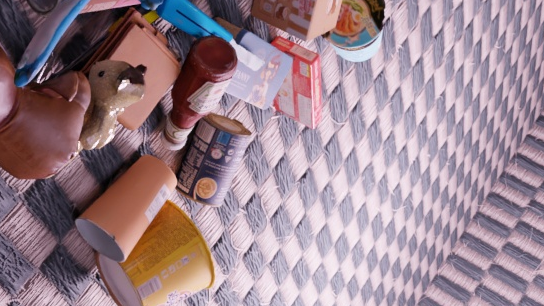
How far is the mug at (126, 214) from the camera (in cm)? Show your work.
Edge pixels: (170, 168), (93, 248)
Real span ≈ 13.9 cm
Span in the image = √((170 − 93)² + (248 − 168)²) = 111 px
Focal length ≈ 920 px
Depth = focal length × real span / span in the image = 920 × 13.9 / 111 = 115.2 cm
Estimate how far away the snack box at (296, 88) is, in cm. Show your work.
Edge pixels: (278, 35), (313, 128)
Real span ≈ 14.9 cm
Span in the image = √((313 − 278)² + (128 − 35)²) = 99 px
Depth = focal length × real span / span in the image = 920 × 14.9 / 99 = 138.5 cm
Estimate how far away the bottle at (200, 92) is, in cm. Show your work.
Edge pixels: (224, 39), (169, 149)
Real span ≈ 14.9 cm
Span in the image = √((224 − 169)² + (149 − 39)²) = 123 px
Depth = focal length × real span / span in the image = 920 × 14.9 / 123 = 111.4 cm
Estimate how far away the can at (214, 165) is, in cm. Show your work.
Edge pixels: (231, 118), (194, 201)
Real span ≈ 12.5 cm
Span in the image = √((231 − 194)² + (201 − 118)²) = 91 px
Depth = focal length × real span / span in the image = 920 × 12.5 / 91 = 126.4 cm
